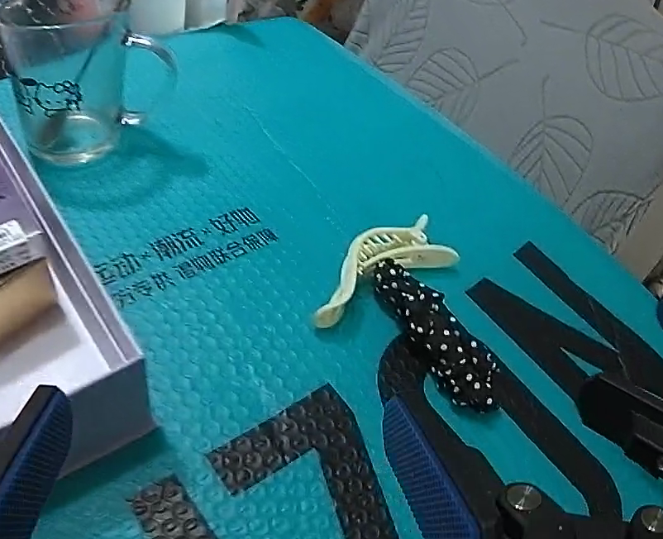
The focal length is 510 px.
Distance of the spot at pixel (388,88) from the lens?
452 mm
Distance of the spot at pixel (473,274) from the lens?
320 mm
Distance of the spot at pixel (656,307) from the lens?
335 mm
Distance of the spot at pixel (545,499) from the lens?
80 mm
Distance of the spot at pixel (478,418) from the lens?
249 mm
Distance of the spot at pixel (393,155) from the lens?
384 mm
